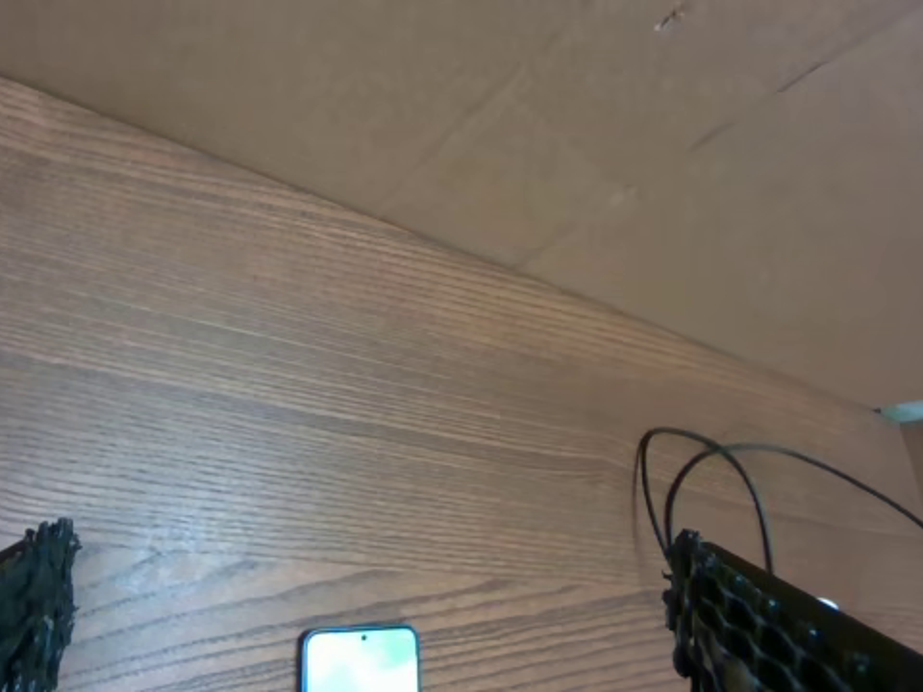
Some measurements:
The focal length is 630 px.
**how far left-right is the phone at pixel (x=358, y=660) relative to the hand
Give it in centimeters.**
1.1 cm to the left or so.

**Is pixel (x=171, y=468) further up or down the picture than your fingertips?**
In the picture, pixel (x=171, y=468) appears further up.

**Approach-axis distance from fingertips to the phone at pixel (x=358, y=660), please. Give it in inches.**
The phone at pixel (x=358, y=660) is 6.6 in ahead.

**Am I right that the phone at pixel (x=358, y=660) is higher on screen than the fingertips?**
No.

